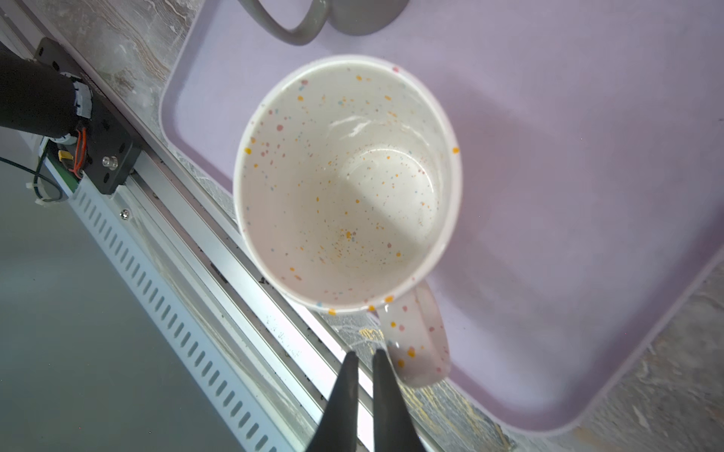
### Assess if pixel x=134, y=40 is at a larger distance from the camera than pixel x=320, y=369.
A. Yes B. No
A

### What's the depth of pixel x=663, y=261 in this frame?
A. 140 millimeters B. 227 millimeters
A

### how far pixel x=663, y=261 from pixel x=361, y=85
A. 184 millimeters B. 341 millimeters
A

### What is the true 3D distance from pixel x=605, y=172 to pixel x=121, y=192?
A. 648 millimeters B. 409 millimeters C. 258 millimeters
B

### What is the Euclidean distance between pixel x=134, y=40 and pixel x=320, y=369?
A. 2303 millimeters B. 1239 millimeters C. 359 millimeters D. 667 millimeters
C

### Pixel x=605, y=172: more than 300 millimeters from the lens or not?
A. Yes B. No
B

